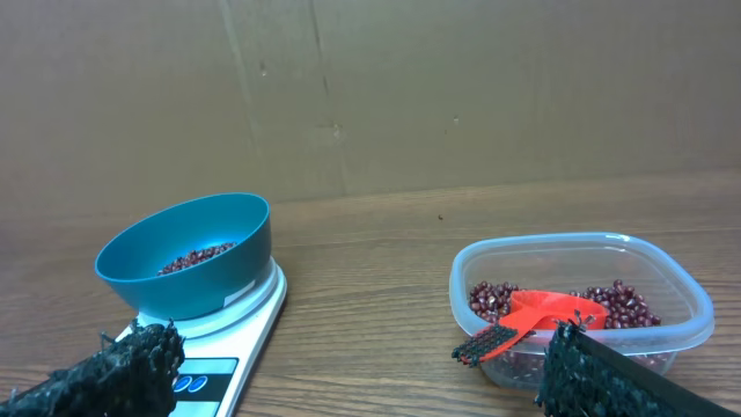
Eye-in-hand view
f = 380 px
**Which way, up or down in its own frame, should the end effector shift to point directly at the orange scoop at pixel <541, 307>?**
In the gripper's own frame, pointing straight at the orange scoop at pixel <541, 307> requires the gripper to move down.

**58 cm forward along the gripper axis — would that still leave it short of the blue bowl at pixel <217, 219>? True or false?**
false

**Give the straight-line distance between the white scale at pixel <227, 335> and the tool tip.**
From the end effector fingertips to the white scale at pixel <227, 335> it is 29.3 cm.

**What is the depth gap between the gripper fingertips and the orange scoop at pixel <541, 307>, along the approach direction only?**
Ignoring sideways offset, the orange scoop at pixel <541, 307> is ahead of the fingertips along the tool axis by 14.2 cm.

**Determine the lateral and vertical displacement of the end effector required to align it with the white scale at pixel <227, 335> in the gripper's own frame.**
The sideways and vertical offset from the gripper's axis to the white scale at pixel <227, 335> is 13.0 cm to the left and 17.9 cm down.

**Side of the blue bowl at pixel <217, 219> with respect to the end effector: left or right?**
The side of the gripper that the blue bowl at pixel <217, 219> is on is the left.

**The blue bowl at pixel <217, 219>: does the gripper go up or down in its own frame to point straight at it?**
For pointing at the blue bowl at pixel <217, 219>, the required vertical shift in the end effector's frame is down.

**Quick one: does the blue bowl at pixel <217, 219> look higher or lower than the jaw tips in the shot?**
The blue bowl at pixel <217, 219> is higher in the shot.

